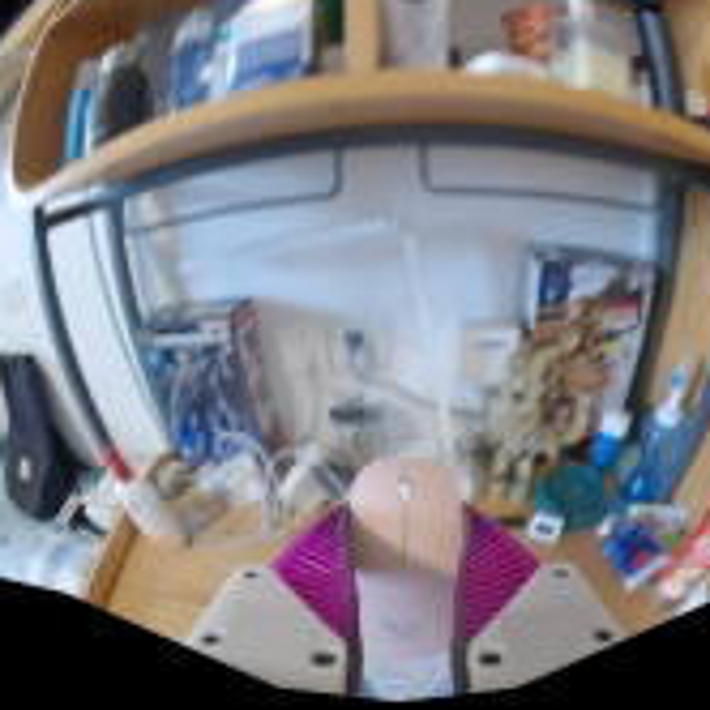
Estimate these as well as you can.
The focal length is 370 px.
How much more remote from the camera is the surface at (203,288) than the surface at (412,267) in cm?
13.6 cm
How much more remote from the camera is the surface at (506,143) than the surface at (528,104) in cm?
11.8 cm
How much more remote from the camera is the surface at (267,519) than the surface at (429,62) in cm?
32.8 cm
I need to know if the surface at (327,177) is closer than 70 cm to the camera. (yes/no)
Yes
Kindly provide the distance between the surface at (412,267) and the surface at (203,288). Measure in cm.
35.4 cm
